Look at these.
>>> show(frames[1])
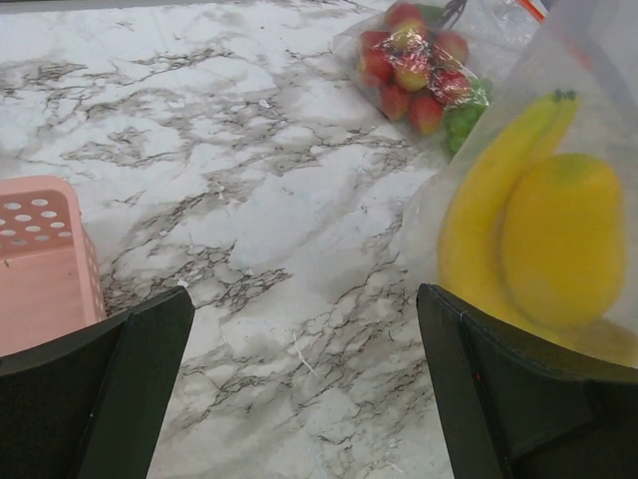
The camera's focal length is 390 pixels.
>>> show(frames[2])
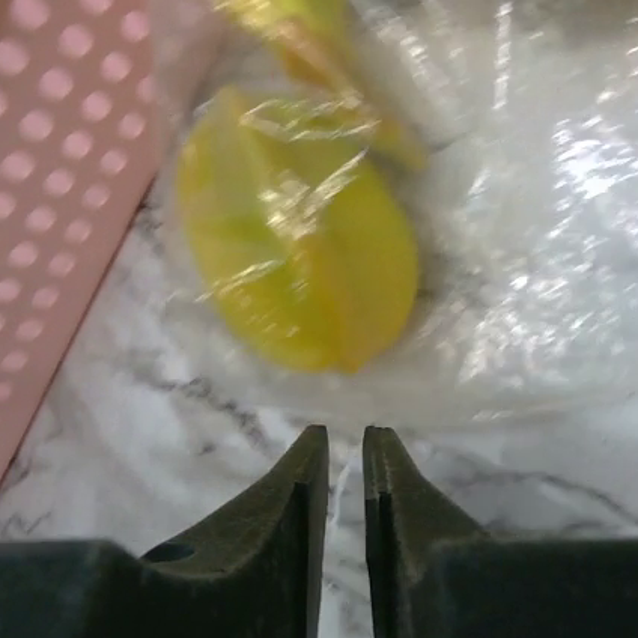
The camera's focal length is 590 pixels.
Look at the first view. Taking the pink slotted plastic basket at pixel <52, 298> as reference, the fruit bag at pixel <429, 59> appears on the right side in the photo.
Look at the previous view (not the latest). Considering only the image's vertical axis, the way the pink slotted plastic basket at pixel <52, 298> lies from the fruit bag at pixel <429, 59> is down.
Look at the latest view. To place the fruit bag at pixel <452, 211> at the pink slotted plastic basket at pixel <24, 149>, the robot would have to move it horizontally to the left in the image.
